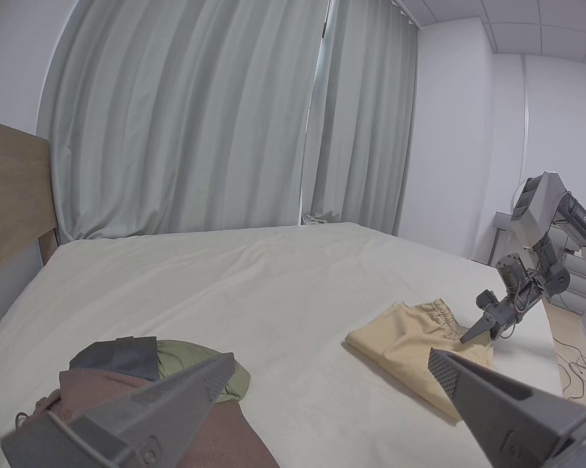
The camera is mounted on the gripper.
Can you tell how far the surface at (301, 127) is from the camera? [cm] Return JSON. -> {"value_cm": 131}
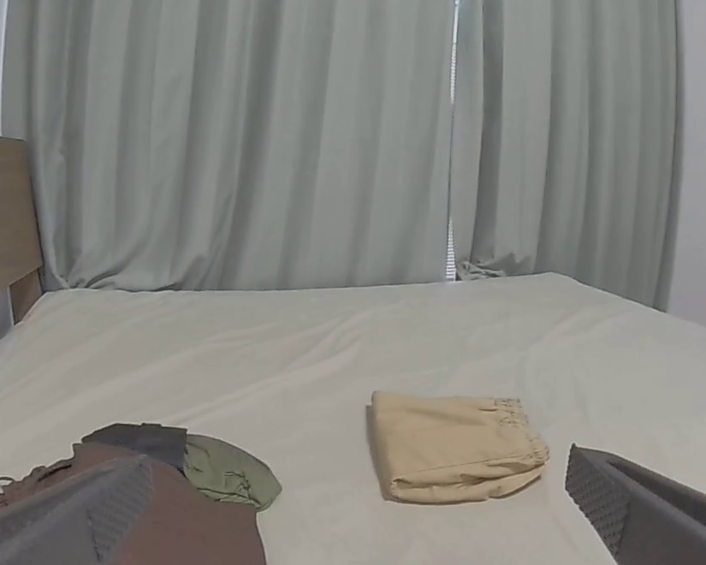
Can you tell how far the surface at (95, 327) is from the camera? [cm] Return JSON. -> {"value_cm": 101}
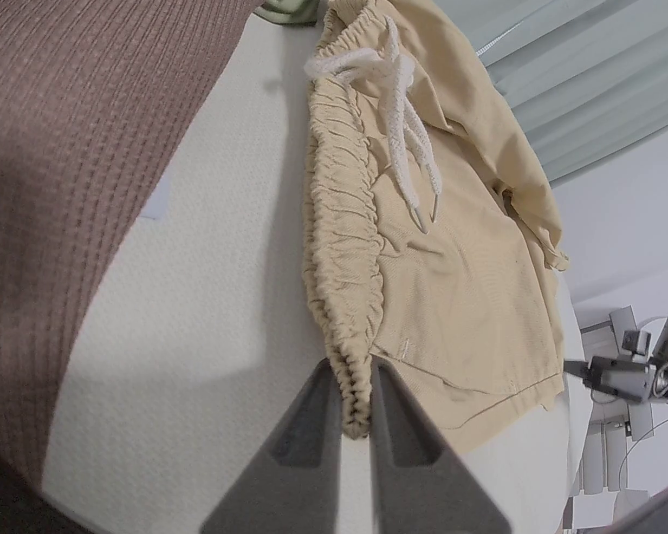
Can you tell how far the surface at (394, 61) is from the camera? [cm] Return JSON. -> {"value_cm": 11}
